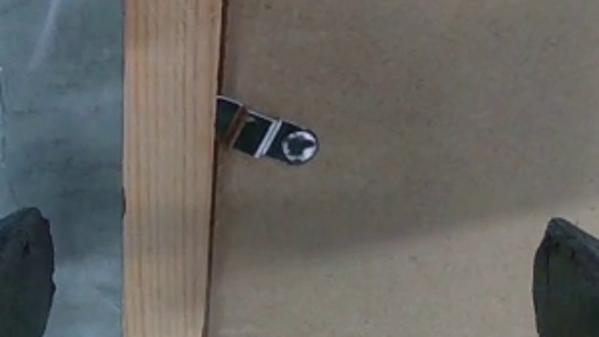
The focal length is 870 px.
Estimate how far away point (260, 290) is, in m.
0.166
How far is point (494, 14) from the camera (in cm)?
15.9
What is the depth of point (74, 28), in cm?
14.3
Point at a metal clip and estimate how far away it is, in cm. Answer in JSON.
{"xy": [256, 134], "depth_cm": 15.8}
